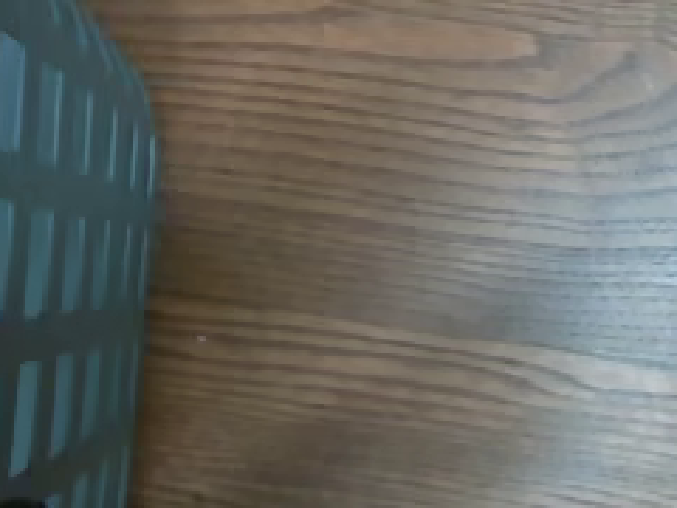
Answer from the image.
point (74, 148) observed depth = 0.264 meters
range to point (102, 224) = 0.296 meters
est. distance point (142, 345) to point (249, 125) = 0.093 meters
depth of point (249, 125) = 0.369 meters
estimated depth of point (133, 500) = 0.368 meters
point (142, 345) depth (from camera) = 0.362 meters
depth of point (246, 176) = 0.368 meters
point (246, 221) camera range = 0.367 meters
